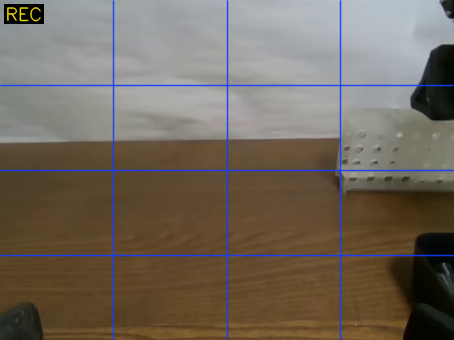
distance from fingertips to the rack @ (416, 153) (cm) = 43
